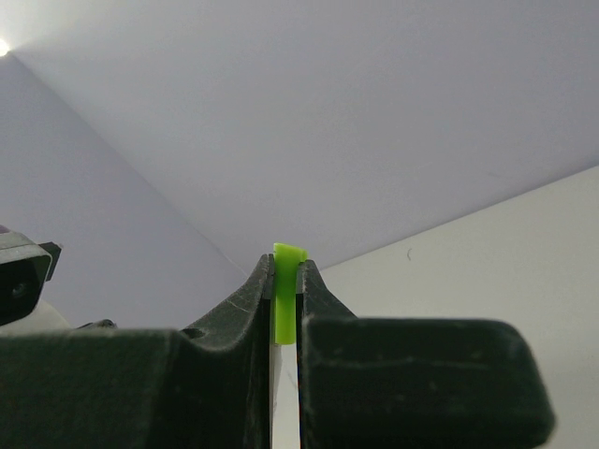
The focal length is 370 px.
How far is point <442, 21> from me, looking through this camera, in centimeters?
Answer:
Approximately 45.3 cm
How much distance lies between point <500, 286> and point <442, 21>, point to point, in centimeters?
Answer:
Approximately 33.2 cm
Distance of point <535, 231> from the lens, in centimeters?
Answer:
Approximately 45.8 cm
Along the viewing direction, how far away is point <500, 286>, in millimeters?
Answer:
Approximately 427 mm
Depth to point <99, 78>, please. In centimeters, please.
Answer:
Approximately 79.4 cm
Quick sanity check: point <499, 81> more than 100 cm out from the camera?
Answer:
No
